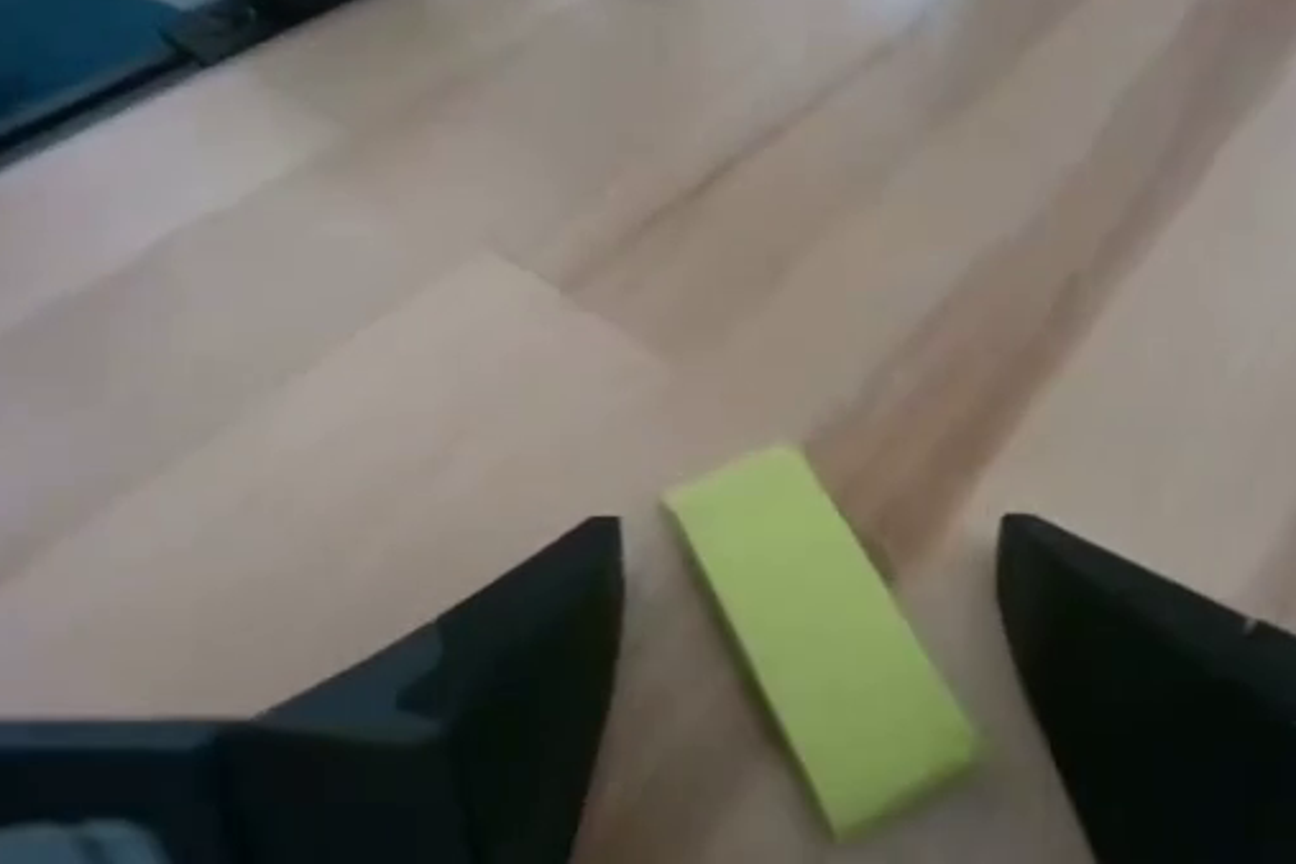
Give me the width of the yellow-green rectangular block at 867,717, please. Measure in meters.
0.019 m

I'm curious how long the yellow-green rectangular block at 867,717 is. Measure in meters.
0.044 m

